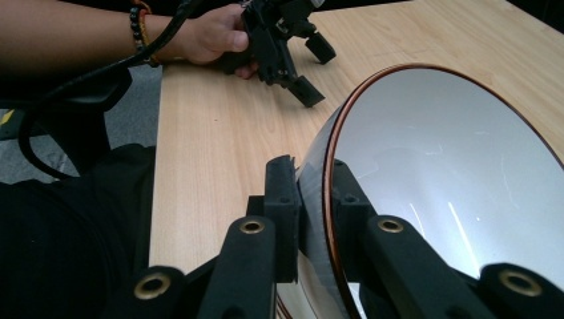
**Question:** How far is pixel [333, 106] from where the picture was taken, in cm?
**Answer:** Maybe 34.6 cm.

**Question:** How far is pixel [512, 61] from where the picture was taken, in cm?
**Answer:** Maybe 40.1 cm.

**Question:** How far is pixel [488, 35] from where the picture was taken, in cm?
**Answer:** Maybe 44.6 cm.

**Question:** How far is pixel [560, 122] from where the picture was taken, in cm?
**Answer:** Maybe 32.5 cm.

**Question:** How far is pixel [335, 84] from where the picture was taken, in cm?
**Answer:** Maybe 37.5 cm.

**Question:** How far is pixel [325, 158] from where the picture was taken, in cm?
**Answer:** Maybe 8.4 cm.

